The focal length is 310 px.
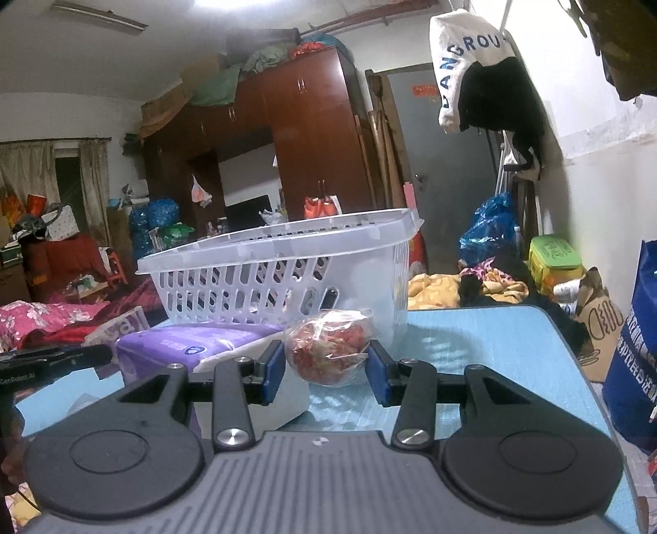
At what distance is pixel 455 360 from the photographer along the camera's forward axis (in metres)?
0.240

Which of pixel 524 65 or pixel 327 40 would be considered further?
pixel 327 40

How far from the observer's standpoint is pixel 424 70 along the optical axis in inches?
85.60

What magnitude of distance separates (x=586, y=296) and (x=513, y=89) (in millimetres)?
847

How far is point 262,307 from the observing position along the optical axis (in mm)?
241

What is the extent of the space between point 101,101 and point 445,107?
4.196 metres

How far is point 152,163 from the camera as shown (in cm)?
308.9

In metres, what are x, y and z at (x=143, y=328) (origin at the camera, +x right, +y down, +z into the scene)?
(-0.169, 0.047, 0.244)

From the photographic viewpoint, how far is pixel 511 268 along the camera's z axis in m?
0.988

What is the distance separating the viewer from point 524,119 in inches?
35.55

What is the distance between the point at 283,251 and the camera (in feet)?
0.680

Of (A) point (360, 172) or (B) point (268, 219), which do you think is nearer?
(A) point (360, 172)

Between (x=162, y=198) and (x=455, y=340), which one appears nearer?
(x=455, y=340)

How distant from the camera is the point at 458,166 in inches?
89.88

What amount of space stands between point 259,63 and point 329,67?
0.727m

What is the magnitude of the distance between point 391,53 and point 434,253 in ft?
6.555

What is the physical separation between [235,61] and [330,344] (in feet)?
10.882

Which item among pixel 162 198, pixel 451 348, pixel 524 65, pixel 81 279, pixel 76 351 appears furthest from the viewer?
pixel 162 198

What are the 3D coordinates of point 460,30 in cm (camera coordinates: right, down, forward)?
(57.3, -105.4, 89.9)

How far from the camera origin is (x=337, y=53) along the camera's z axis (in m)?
2.080

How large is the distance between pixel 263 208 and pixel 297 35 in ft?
6.136

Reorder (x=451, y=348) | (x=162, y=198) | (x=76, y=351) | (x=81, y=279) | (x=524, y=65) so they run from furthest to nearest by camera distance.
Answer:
(x=162, y=198)
(x=81, y=279)
(x=524, y=65)
(x=451, y=348)
(x=76, y=351)

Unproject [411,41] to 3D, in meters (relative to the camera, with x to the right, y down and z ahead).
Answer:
(0.816, -2.274, 2.248)
